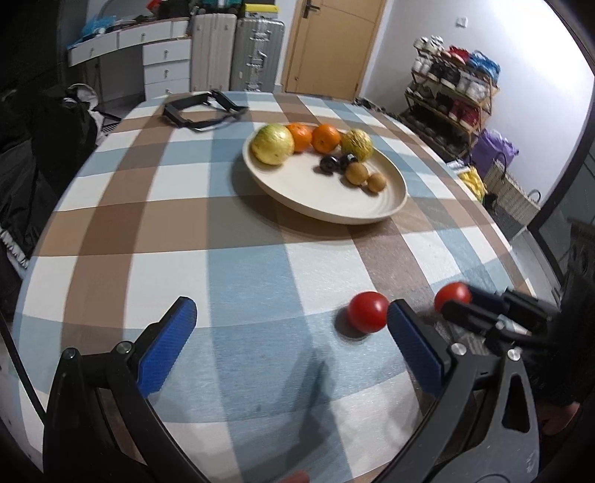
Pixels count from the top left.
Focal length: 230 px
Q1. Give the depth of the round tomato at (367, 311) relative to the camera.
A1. 138 mm

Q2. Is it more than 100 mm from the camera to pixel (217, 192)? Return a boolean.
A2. True

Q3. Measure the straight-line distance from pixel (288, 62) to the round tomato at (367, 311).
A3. 2329 mm

